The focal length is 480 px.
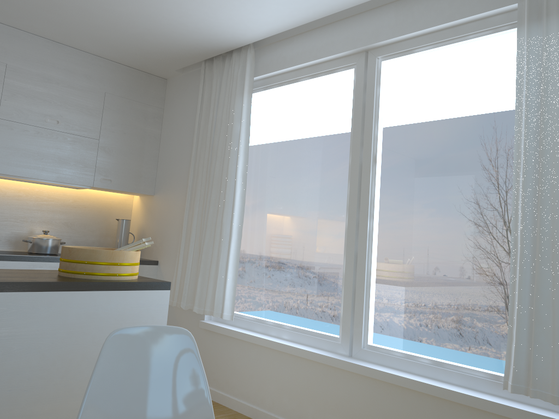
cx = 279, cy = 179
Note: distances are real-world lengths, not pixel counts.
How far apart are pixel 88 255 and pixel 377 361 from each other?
1.68 meters

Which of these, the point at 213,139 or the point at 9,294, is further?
the point at 213,139

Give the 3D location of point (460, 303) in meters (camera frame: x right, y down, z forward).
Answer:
(0.94, 0.64, 2.50)

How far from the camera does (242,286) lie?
3.68 metres

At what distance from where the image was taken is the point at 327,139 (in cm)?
330

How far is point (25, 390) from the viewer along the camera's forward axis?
1.91 meters

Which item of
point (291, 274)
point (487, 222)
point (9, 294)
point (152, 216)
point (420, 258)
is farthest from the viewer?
point (152, 216)

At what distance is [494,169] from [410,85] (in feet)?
2.41

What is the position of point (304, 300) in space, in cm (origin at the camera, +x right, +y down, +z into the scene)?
(17, 82, 323)

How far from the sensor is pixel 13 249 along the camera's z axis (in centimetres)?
407

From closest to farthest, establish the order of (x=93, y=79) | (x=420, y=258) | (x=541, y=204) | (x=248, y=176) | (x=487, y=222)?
(x=541, y=204)
(x=487, y=222)
(x=420, y=258)
(x=248, y=176)
(x=93, y=79)

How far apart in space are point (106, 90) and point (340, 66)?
87.0 inches

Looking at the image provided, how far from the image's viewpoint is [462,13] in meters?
2.63

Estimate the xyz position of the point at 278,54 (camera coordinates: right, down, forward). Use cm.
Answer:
(-1, -94, 365)

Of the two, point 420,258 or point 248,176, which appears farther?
point 248,176

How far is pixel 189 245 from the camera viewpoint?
3904 mm

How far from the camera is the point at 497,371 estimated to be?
91.4 inches

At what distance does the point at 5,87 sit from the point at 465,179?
3.39 metres

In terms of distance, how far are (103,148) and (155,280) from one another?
2197 millimetres

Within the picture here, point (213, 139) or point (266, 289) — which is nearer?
point (266, 289)

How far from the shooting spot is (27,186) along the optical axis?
13.7 ft

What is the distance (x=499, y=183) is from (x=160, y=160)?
3.13m

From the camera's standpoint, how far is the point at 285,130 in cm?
360
